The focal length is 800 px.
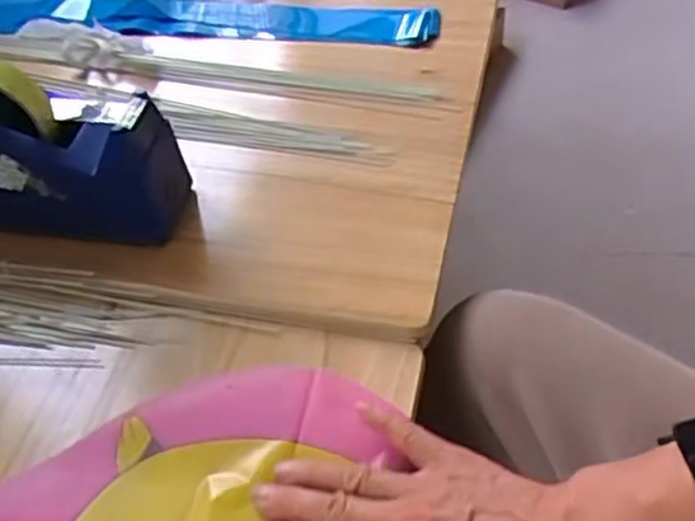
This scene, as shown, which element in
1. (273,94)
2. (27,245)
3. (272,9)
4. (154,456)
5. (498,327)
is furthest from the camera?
(272,9)

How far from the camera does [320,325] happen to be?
1.712ft

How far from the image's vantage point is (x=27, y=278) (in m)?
0.552

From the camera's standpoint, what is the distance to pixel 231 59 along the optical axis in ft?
2.299

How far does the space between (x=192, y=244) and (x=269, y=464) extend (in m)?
0.184

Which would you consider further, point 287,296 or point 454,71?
point 454,71

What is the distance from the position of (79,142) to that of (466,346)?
0.926 feet

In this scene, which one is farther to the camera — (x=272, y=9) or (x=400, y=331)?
(x=272, y=9)

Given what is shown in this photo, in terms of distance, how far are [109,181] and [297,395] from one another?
0.192m

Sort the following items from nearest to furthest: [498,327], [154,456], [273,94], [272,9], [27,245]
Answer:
[154,456] → [498,327] → [27,245] → [273,94] → [272,9]

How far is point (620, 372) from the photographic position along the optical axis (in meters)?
0.494

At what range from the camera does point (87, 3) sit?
30.60 inches

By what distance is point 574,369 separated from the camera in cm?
49.6

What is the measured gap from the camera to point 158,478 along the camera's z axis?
18.08 inches

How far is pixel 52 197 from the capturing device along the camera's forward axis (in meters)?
0.543

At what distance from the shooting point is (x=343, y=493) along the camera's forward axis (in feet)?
1.389

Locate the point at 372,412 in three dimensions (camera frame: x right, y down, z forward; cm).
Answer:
(1.5, 8.6, 45.3)

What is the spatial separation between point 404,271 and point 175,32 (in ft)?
1.196

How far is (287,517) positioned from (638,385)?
8.93 inches

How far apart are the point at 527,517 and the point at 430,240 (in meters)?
0.225

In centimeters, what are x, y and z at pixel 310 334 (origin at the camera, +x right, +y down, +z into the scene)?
(-2.4, 4.8, 52.1)

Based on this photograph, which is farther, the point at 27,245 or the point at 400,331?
the point at 27,245

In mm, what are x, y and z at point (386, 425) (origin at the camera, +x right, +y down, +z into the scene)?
(22, 92, 446)
